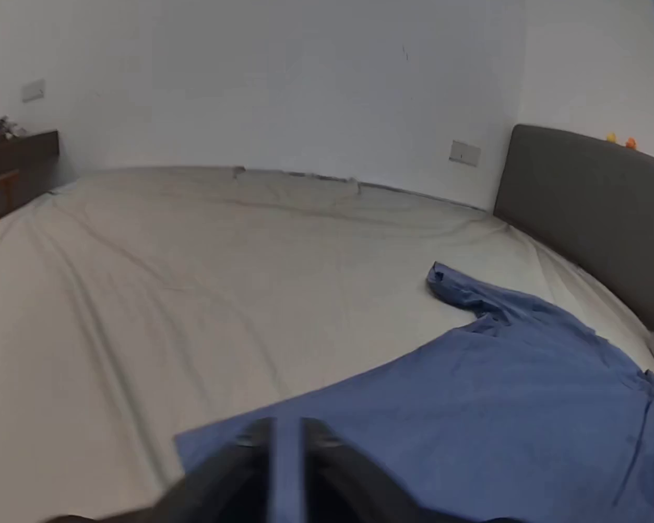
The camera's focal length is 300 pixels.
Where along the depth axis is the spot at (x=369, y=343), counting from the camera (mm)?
About 336 mm from the camera.
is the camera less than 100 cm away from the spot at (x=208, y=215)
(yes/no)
Yes
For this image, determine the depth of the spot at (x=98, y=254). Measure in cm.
About 40.6 cm.
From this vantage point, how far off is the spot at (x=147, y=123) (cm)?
It's roughly 106.0 cm from the lens.
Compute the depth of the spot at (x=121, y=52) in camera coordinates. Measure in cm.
Maybe 88.7 cm.
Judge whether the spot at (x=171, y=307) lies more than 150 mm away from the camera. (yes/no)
Yes
